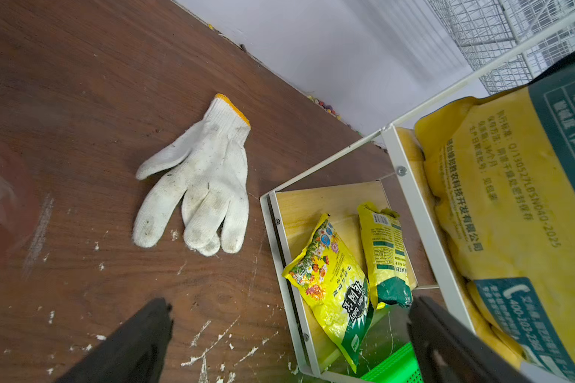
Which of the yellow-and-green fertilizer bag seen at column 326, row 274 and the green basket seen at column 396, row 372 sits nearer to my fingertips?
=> The yellow-and-green fertilizer bag
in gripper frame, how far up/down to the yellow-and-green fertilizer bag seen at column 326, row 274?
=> 15.1 cm down
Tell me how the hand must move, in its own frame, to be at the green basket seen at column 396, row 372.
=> 12.5 cm right, 23.5 cm down, 9.4 cm forward
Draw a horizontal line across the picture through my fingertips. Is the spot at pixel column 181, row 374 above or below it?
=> Below
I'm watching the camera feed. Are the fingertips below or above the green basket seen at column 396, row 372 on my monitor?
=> Above
